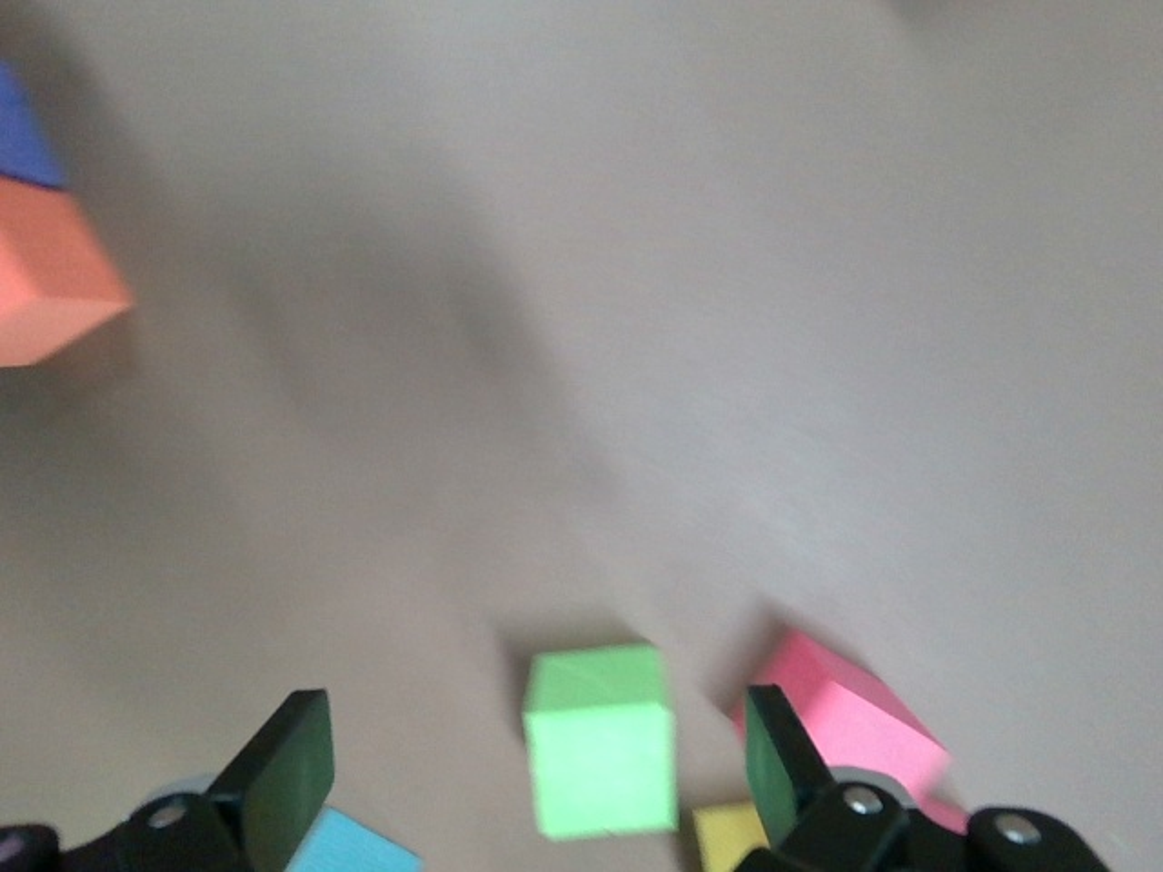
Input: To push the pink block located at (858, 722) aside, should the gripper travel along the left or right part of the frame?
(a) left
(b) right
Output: (b)
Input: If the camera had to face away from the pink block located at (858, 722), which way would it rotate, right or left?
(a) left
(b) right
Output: (a)
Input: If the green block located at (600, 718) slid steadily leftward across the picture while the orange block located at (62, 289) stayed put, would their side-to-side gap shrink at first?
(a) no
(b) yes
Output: (b)
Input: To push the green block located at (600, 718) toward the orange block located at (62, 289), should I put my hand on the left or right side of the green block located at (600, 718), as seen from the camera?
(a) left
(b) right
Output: (b)
